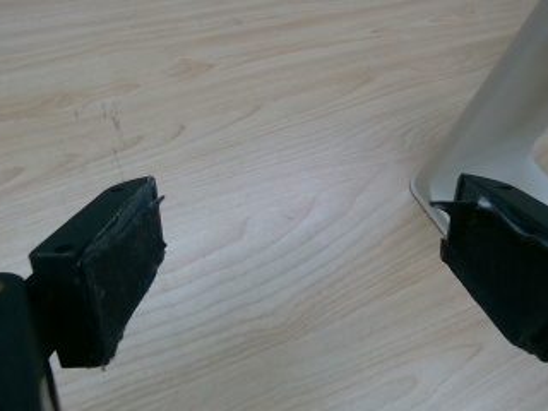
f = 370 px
Given 70 centimetres, is the point at x=449, y=64 nearer the camera than that?
(A) Yes
(B) No
(A) Yes
the camera and the point at x=141, y=268 more than 6 centimetres apart?
(A) No
(B) Yes
(B) Yes
Work out how far the point at x=499, y=348 is from the camera's viewpoint.
(A) 10.4 centimetres
(B) 22.1 centimetres
(B) 22.1 centimetres
So how far away from us is the point at x=204, y=182 in this picture?
(A) 26.7 centimetres
(B) 258.5 centimetres
(C) 121.4 centimetres
(D) 57.0 centimetres
(A) 26.7 centimetres
What is the depth value of the point at x=374, y=158?
(A) 117.6 centimetres
(B) 236.0 centimetres
(C) 58.6 centimetres
(D) 29.2 centimetres
(D) 29.2 centimetres
